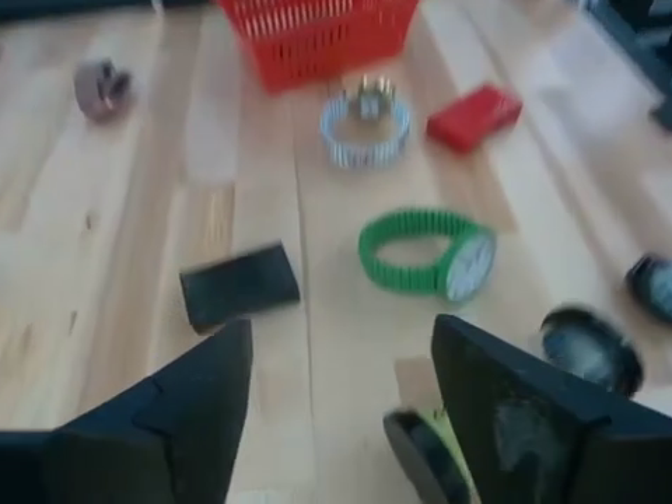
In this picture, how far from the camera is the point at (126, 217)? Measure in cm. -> 30.3
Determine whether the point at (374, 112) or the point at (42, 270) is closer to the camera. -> point at (42, 270)
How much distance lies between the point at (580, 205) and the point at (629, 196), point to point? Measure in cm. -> 3.2
